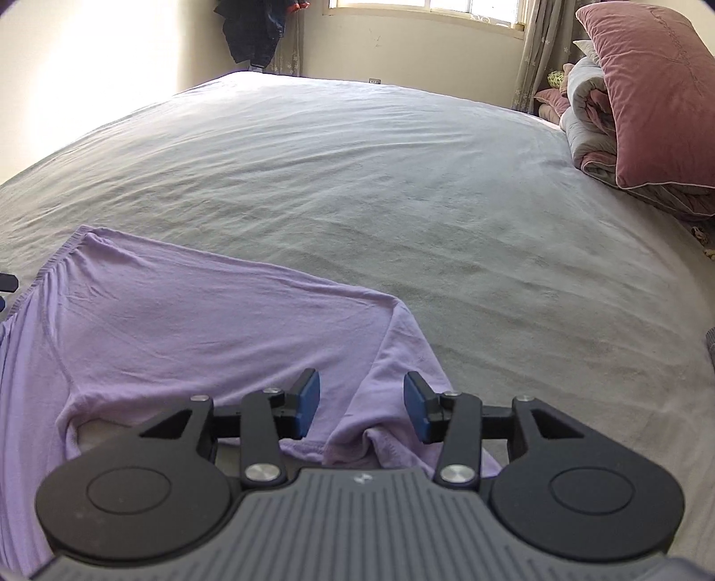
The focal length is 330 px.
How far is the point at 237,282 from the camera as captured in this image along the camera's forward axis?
26.6 cm

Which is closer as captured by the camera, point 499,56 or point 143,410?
point 143,410

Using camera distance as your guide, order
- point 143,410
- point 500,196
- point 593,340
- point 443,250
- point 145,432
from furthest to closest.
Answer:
point 500,196, point 443,250, point 593,340, point 143,410, point 145,432

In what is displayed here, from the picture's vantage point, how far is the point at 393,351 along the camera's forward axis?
0.226 m

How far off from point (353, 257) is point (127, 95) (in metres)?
2.023

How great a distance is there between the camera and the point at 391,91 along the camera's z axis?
110.4cm

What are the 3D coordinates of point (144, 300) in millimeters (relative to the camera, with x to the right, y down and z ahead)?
(-182, 3, 238)

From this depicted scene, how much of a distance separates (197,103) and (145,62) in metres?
1.206

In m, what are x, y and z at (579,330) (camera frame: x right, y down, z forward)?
(0.211, 0.032, 0.270)

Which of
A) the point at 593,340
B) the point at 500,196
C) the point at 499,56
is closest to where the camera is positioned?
the point at 593,340

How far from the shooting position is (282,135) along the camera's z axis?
0.560m

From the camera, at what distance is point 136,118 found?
70.9 centimetres

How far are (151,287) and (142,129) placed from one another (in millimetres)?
651

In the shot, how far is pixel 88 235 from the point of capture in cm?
28.7

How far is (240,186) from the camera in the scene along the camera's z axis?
1.296 feet

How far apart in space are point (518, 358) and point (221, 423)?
228mm

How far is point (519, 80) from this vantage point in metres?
1.616

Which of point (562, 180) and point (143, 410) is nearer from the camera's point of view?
point (143, 410)

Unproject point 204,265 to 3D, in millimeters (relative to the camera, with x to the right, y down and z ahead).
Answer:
(-141, -28, 276)

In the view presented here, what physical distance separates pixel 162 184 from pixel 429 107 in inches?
34.49

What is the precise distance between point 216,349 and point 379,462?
135 millimetres

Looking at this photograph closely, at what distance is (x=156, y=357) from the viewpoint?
0.663 feet
